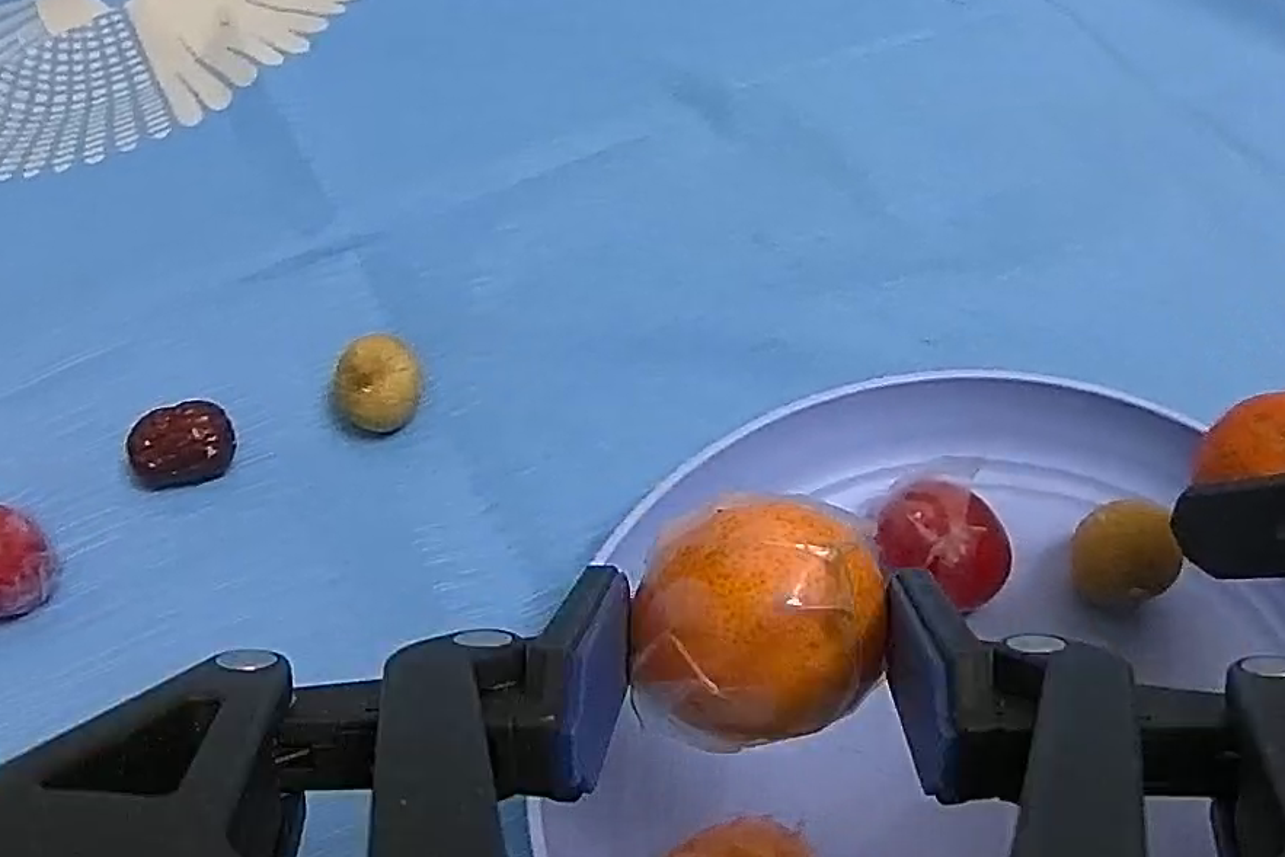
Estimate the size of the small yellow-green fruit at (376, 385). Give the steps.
Actual size ≈ 2.7 cm
Endpoints: (369, 433), (385, 335)
Size in the image = sqrt((385 - 369)^2 + (433 - 335)^2) = 99 px
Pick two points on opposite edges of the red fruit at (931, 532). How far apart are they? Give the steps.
Actual size ≈ 3.3 cm
Endpoints: (884, 506), (1009, 575)
Size in the image = sqrt((1009 - 884)^2 + (575 - 506)^2) = 143 px
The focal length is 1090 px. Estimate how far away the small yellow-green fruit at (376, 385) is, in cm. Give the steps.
Depth = focal length * actual size / size in the image = 1090 * 2.7 / 99 = 29.7 cm
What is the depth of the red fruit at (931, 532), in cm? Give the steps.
Depth = focal length * actual size / size in the image = 1090 * 3.3 / 143 = 25.2 cm
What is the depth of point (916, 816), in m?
0.211
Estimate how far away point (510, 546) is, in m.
0.264
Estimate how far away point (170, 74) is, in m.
0.400
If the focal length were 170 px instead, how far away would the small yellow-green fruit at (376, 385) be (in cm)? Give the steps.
Depth = focal length * actual size / size in the image = 170 * 2.7 / 99 = 4.6 cm
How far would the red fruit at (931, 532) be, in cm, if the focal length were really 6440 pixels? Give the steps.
Depth = focal length * actual size / size in the image = 6440 * 3.3 / 143 = 148.6 cm
